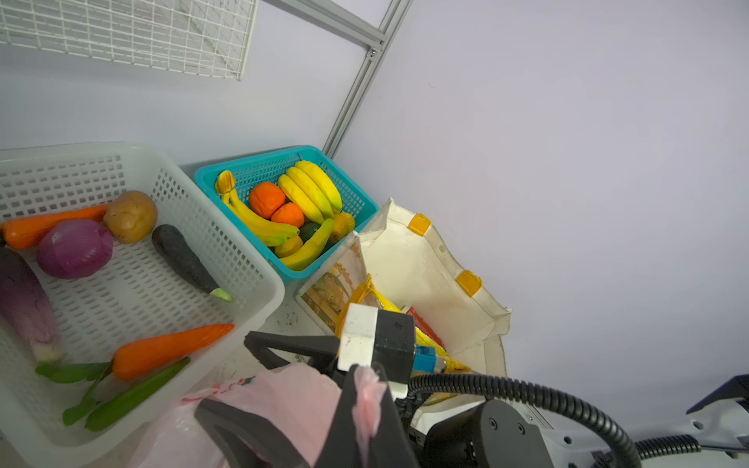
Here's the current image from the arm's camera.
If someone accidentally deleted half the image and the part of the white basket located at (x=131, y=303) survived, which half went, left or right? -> right
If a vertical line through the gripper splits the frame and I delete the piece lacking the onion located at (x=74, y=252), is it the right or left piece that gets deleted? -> right
